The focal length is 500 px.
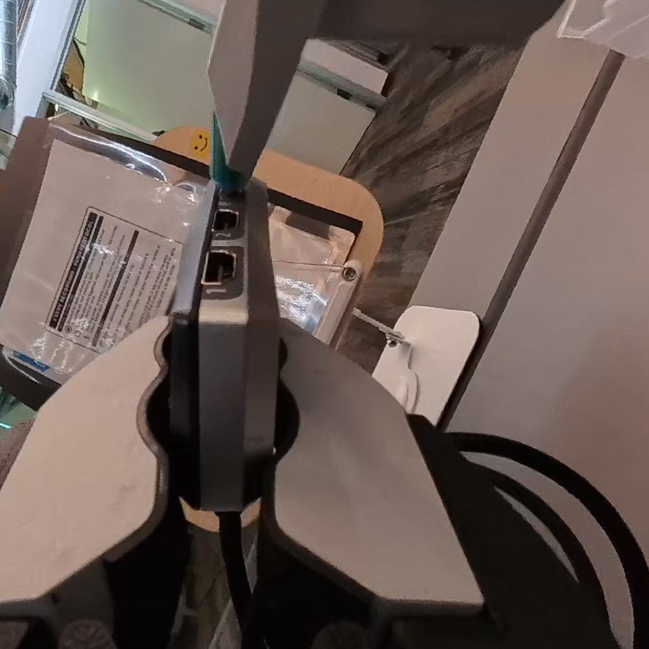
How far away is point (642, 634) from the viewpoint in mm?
257

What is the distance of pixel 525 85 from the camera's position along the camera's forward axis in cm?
61.4

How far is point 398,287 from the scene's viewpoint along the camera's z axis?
2560 mm

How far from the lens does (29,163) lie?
0.537 metres

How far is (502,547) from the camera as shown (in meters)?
0.074

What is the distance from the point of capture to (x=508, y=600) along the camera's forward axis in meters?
0.067

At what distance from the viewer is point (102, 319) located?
0.450 metres

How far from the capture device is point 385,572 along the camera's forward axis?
0.067 m

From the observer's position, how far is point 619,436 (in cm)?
32.5

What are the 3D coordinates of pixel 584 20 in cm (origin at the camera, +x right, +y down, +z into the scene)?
(15.5, -18.6, 36.7)

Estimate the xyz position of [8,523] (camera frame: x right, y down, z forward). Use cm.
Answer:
(-4.6, 2.9, 6.3)

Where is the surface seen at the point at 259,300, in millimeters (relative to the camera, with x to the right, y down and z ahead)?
(-11, -4, 80)
